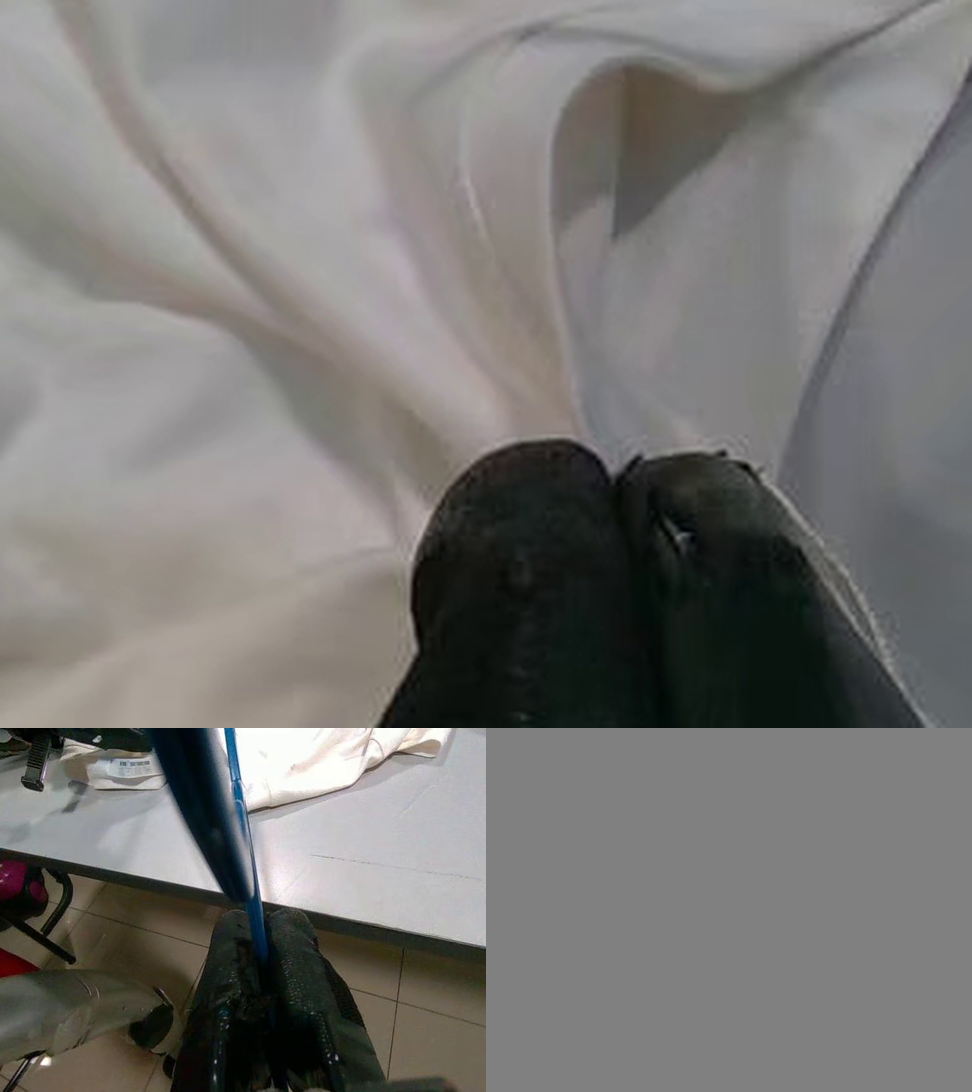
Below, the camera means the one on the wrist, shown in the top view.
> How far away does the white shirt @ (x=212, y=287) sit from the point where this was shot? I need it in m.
0.156
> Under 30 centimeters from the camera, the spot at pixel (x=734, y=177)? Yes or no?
Yes.
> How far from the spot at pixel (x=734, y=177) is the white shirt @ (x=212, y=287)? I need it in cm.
6.5
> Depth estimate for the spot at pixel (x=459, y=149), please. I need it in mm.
152
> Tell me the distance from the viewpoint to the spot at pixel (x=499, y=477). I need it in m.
0.088
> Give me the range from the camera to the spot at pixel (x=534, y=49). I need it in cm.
15.3
